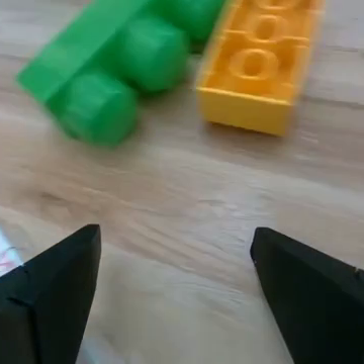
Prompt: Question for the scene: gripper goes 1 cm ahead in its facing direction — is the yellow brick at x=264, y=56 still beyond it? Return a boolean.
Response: True

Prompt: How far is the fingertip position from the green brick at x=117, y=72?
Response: Approximately 69 mm.

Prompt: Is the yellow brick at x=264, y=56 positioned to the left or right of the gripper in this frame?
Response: Hmm, right.

